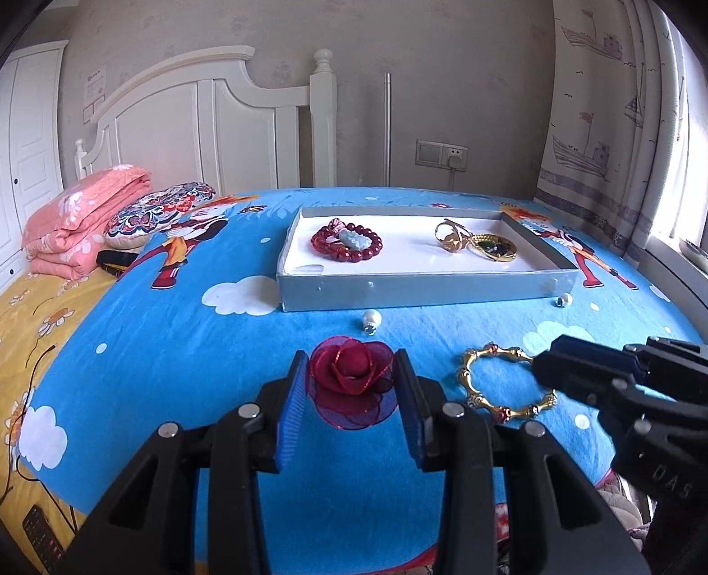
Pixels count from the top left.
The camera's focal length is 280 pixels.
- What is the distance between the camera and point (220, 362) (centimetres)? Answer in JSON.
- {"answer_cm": 16.7}
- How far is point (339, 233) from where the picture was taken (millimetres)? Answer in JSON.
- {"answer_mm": 295}
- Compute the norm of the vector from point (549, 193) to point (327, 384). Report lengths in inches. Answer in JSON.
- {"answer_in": 30.7}
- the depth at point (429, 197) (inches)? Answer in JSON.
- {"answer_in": 20.6}
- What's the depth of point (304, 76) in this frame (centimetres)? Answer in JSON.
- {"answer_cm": 72.3}
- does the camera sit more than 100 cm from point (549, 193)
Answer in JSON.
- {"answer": false}
